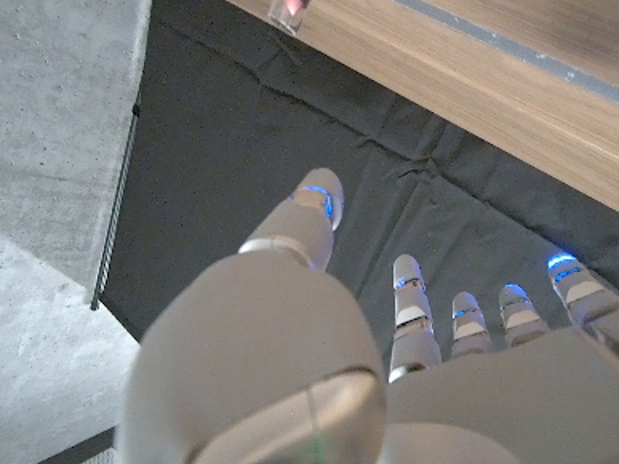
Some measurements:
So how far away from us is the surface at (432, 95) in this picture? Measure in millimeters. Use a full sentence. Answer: The camera sees the surface at (432, 95) at a depth of 439 millimeters.
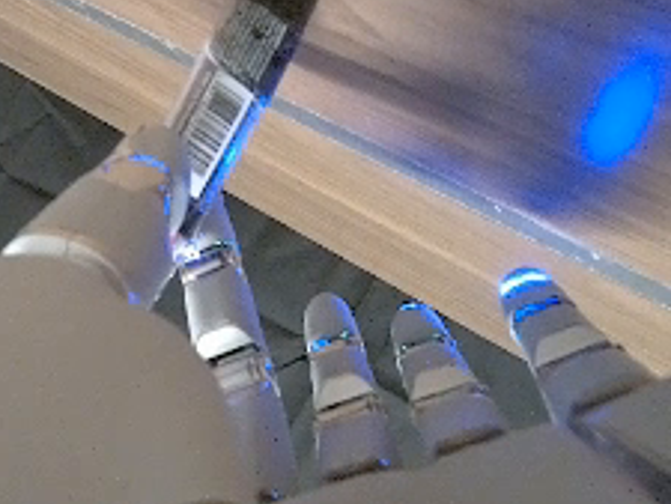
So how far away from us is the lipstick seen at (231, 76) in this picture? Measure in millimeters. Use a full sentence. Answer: The camera sees the lipstick seen at (231, 76) at a depth of 142 millimeters.
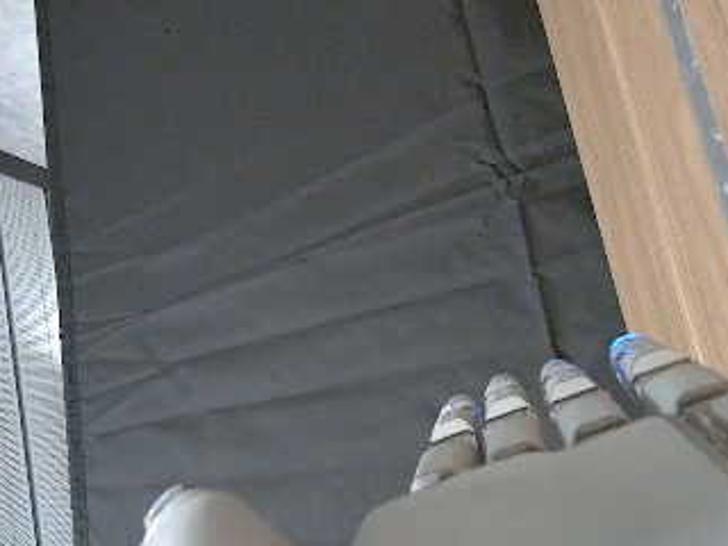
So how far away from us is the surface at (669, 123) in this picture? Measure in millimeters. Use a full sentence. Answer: The camera sees the surface at (669, 123) at a depth of 288 millimeters.
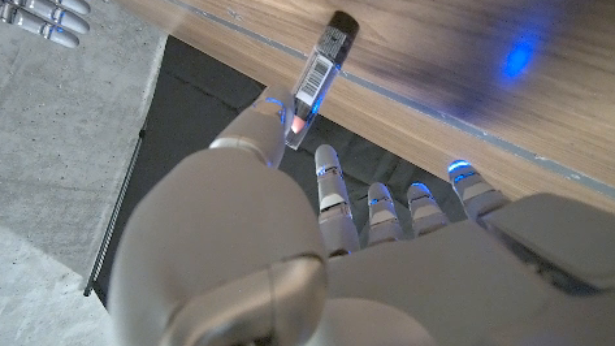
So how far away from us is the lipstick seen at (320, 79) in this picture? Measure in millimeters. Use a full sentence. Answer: The camera sees the lipstick seen at (320, 79) at a depth of 156 millimeters.
